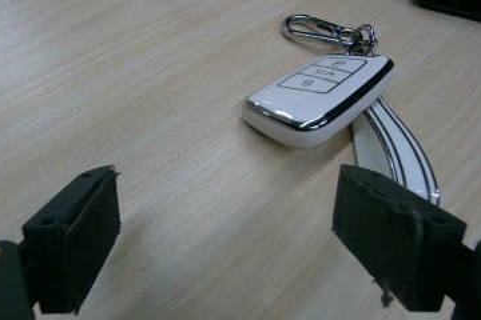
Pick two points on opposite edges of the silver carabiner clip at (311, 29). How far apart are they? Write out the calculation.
True size ≈ 4.5 cm
Opposite edges: (282, 24), (361, 39)
Apparent size = sqrt((361 - 282)^2 + (39 - 24)^2) = 80 px
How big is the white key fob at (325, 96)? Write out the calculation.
True size ≈ 6.7 cm
Opposite edges: (262, 132), (390, 61)
Apparent size = sqrt((390 - 262)^2 + (132 - 61)^2) = 146 px
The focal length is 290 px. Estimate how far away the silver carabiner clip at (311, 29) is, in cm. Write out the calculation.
Distance from the camera = focal length * true size / apparent size = 290 * 4.5 / 80 = 16.3 cm
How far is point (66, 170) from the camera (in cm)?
12.2
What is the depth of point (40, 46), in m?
0.155
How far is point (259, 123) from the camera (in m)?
0.128
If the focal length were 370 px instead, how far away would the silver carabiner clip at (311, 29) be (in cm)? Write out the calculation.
Distance from the camera = focal length * true size / apparent size = 370 * 4.5 / 80 = 20.8 cm
